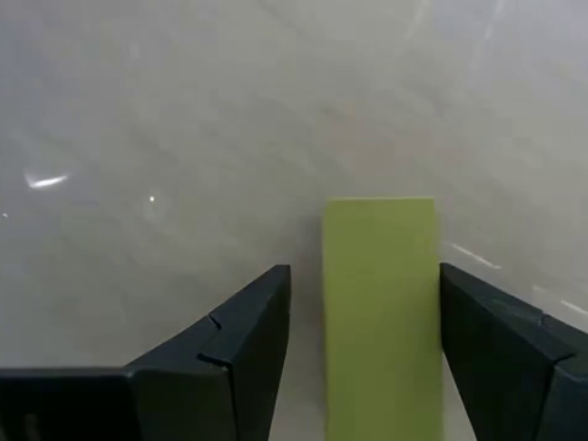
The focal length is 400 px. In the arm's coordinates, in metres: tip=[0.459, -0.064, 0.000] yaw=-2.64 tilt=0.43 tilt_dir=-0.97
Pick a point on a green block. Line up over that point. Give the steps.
Green block: at (379, 306)
Going straight down, the gripper lands at: (371, 283)
Offset right in the image ≈ 0.002 m
Offset up in the image ≈ -0.005 m
Image right, in the arm's axes = (cos(yaw), sin(yaw)) = (cos(-2.64), sin(-2.64)) = (-0.877, -0.481)
Image up, in the arm's axes = (-sin(yaw), cos(yaw)) = (0.481, -0.877)
Move = offset right × image right + offset up × image up = 0.002 × (-0.877, -0.481) + (-0.005) × (0.481, -0.877) = (-0.004, 0.003) m
New position = tip + move = (0.459, -0.064) + (-0.004, 0.003) = (0.455, -0.061) m
Distance to move = √((-0.004)² + 0.003²) = 0.005 m
Already lined up (within 0.02 m)? 0.005 < 0.02, so yes
